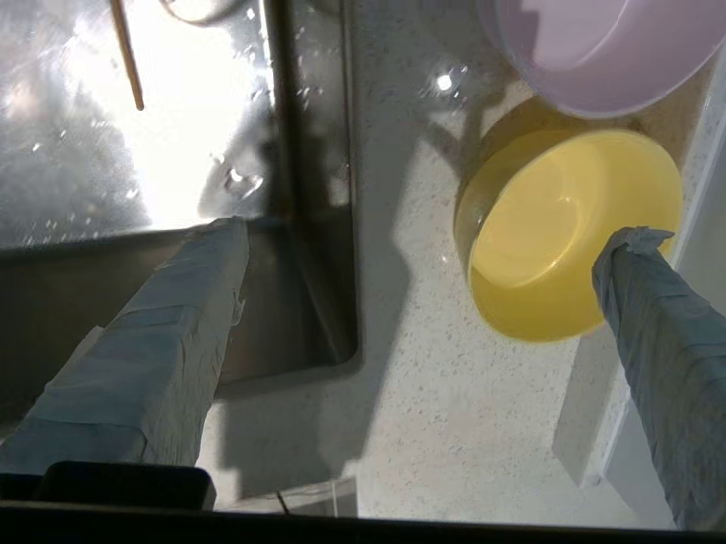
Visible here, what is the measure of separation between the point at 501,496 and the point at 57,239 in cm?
45.2

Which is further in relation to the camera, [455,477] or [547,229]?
[455,477]

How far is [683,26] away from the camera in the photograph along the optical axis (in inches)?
8.17

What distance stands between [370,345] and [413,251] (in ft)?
0.23

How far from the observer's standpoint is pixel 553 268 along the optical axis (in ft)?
0.94

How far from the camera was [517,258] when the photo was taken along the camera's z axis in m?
0.28

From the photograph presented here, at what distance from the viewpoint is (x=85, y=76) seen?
383 millimetres

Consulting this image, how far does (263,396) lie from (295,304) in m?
0.09

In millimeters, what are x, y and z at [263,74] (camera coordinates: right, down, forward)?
(-82, -163, 404)

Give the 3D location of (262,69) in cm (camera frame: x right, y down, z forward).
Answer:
(-8.2, -16.7, 40.2)

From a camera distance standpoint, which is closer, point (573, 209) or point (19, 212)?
point (573, 209)

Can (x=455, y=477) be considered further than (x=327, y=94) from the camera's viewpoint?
Yes

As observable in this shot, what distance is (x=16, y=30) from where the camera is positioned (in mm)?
360

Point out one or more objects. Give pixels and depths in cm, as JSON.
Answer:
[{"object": "counter", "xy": [407, 378], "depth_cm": 32.6}, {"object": "yellow bowl", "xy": [564, 230], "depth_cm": 28.1}]

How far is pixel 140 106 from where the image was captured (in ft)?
1.32

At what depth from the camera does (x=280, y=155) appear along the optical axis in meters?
0.44

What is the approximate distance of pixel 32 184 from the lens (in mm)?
411

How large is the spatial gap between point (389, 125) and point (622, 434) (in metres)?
0.28
